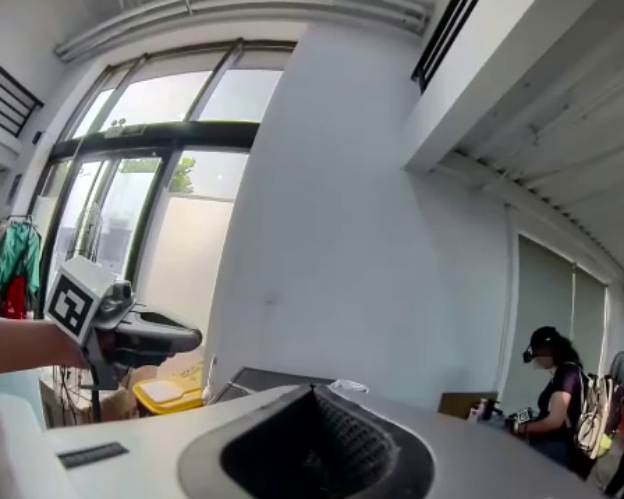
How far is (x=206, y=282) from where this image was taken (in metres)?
1.553

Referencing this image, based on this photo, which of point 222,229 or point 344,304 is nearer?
point 344,304

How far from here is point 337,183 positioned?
4.755 feet

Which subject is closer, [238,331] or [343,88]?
[238,331]

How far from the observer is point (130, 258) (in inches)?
60.94

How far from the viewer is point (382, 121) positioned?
5.258 feet

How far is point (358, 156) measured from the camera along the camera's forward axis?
1509mm

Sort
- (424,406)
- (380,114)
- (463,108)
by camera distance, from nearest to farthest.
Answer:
(463,108)
(424,406)
(380,114)

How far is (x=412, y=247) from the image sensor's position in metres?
1.371

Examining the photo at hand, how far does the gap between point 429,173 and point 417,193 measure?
9.39 inches

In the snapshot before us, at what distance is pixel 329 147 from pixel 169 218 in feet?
4.847

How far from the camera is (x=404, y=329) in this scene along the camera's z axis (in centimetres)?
124.4

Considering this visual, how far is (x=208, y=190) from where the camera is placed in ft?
5.768

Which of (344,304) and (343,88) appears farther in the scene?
(343,88)

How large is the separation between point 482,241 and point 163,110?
133.07 inches

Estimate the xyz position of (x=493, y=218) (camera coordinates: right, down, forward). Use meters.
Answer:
(1.552, -0.320, 1.477)

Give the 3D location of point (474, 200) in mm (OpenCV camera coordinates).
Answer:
(1343, -454, 1497)

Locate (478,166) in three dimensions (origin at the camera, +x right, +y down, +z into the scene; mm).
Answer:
(1366, -736, 1448)

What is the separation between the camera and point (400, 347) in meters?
1.216

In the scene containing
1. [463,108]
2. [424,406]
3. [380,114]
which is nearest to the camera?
[463,108]

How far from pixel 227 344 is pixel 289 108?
1.829 metres

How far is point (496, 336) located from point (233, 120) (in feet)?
9.837

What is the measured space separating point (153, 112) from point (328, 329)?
9.504 feet
